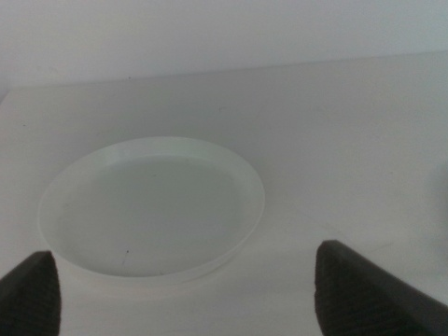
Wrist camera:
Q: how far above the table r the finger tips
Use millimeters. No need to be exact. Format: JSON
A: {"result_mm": 140}
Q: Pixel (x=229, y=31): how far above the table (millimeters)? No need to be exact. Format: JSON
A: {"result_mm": 59}
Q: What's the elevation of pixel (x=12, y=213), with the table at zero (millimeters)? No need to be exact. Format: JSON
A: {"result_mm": 0}
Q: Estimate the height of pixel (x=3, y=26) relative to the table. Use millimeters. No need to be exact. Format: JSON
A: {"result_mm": 93}
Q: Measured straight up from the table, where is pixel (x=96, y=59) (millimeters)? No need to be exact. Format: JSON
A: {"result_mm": 37}
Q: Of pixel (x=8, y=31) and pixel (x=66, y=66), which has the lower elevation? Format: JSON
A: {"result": "pixel (x=66, y=66)"}
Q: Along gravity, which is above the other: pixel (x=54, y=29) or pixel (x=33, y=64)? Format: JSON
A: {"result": "pixel (x=54, y=29)"}
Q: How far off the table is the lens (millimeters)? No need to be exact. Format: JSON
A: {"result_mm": 229}
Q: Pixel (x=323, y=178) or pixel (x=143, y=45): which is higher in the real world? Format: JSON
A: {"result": "pixel (x=143, y=45)"}
